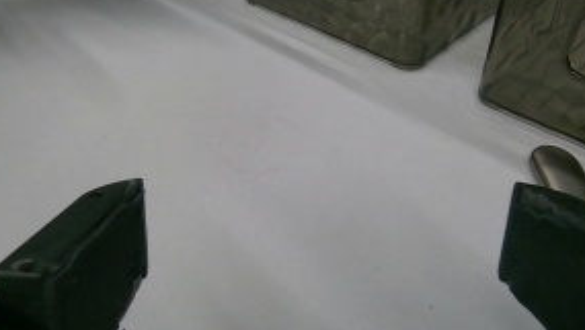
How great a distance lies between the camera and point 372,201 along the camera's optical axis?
185 millimetres

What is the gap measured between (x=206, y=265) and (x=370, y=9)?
15.9 centimetres

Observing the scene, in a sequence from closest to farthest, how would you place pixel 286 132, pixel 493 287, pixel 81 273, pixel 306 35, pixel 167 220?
pixel 81 273 → pixel 493 287 → pixel 167 220 → pixel 286 132 → pixel 306 35

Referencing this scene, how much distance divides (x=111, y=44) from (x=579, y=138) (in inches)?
10.88

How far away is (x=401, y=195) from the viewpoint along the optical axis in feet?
0.611

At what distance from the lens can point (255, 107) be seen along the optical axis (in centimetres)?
23.6

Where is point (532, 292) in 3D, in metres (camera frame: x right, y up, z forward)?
(0.045, -0.024, 0.084)

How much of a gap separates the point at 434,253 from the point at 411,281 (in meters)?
0.015

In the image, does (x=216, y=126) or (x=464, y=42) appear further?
(x=464, y=42)

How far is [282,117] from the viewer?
0.228m

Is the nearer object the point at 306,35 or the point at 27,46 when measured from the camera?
the point at 306,35

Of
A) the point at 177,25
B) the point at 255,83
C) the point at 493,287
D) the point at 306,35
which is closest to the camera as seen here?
the point at 493,287

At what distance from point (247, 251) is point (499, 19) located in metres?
0.145

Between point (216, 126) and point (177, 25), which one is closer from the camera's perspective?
point (216, 126)

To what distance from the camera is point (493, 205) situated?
17.8cm

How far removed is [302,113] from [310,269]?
0.090 meters

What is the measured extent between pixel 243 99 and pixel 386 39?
84 mm

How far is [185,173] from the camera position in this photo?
20.7 centimetres

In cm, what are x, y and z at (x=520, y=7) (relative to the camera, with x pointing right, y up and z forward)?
(9.3, 6.5, 18.5)

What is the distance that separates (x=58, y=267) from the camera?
6.2 cm

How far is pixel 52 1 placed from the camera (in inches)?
14.06

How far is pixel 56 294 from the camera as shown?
6.1cm

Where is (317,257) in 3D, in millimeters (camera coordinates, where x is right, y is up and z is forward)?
(9, -35, 169)
